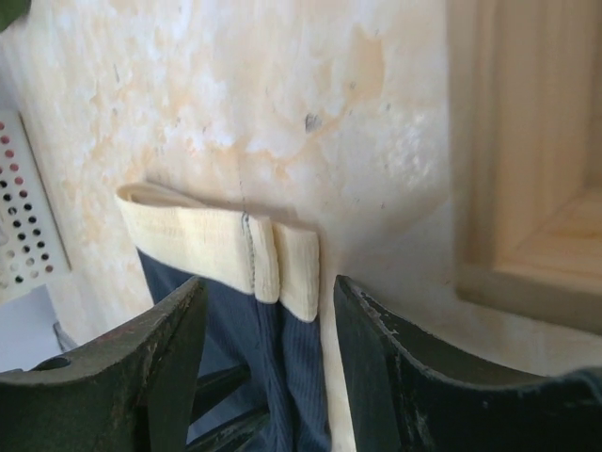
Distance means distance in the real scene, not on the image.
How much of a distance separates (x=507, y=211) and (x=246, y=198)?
0.107 metres

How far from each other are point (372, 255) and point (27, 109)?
1.376ft

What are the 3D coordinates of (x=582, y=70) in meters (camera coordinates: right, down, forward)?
(0.057, -0.031, 0.084)

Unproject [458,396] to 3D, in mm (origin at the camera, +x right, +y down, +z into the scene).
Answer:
(20, 21, 51)

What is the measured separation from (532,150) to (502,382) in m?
0.057

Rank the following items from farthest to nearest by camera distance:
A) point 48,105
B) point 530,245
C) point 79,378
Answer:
point 48,105
point 530,245
point 79,378

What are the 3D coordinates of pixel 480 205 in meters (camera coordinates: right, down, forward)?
(0.046, -0.005, 0.107)

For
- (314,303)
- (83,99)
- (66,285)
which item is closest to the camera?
(314,303)

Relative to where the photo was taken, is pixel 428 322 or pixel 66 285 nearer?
pixel 428 322

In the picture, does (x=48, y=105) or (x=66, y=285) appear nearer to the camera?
(x=48, y=105)

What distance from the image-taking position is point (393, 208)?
0.414 ft

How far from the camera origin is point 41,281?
44.8 centimetres

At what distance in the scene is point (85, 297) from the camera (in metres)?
0.465

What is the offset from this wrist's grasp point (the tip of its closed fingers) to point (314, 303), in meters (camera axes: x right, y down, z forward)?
(0.016, 0.009, 0.011)

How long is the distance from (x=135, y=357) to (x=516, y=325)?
95mm

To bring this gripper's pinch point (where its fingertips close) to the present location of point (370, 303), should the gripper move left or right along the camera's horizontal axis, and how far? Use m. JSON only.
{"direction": "right", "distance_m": 0.030}

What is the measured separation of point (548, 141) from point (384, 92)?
0.145 feet

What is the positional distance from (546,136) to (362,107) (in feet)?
0.165

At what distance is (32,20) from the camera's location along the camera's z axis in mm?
309

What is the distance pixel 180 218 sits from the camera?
19.9cm

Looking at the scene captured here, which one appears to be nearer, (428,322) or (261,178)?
(428,322)

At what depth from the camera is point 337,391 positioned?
0.568 feet

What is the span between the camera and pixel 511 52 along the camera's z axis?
0.092 metres

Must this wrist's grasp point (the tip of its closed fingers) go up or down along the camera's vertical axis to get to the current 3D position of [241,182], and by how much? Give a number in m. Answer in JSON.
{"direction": "up", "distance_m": 0.041}

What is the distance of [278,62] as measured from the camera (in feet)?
0.464

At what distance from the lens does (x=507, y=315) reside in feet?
0.363

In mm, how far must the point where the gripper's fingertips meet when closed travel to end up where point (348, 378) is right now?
42
